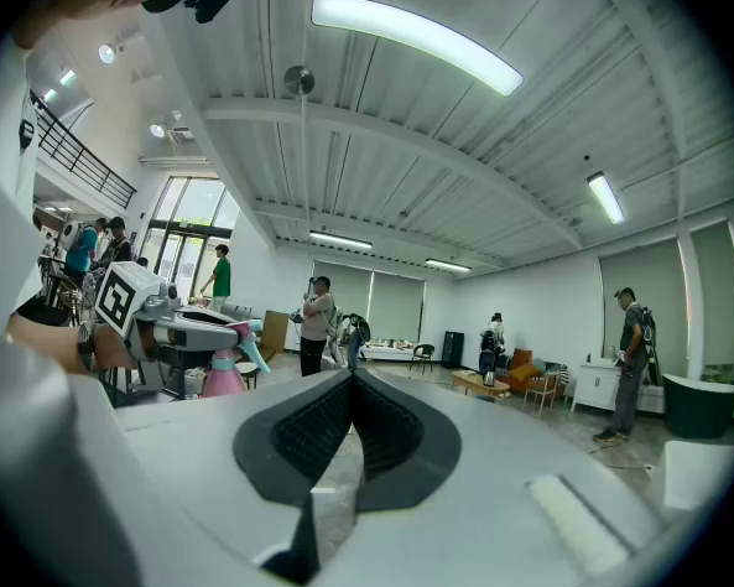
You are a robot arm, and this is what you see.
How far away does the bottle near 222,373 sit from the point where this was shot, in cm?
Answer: Depth: 19.2 centimetres.
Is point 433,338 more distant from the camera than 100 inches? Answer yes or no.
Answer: yes
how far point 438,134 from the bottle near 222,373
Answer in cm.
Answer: Just about 211.6 centimetres.
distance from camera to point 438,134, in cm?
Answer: About 133.4 centimetres from the camera.
